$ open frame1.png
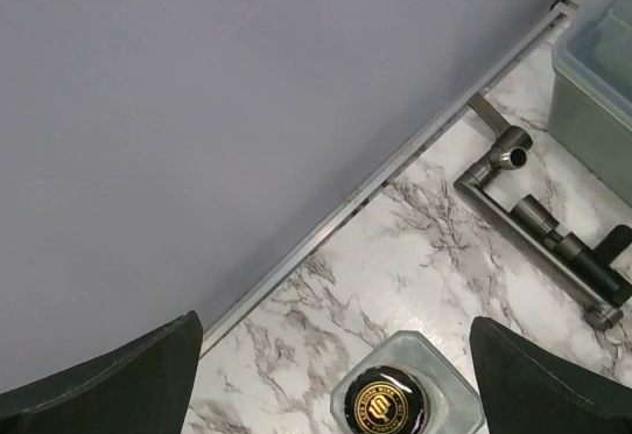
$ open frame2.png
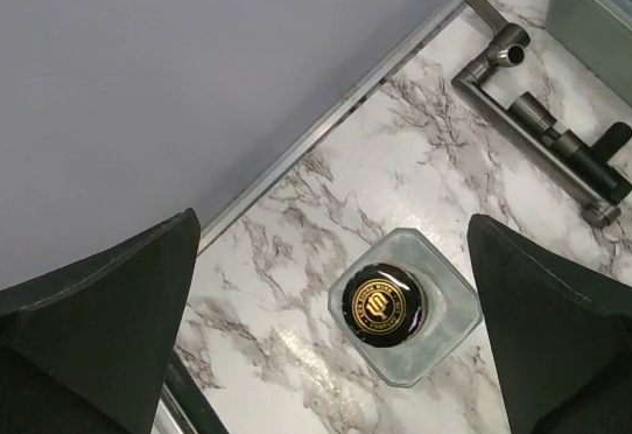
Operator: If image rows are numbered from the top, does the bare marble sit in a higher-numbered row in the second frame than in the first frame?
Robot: no
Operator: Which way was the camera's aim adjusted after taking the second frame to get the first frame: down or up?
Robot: up
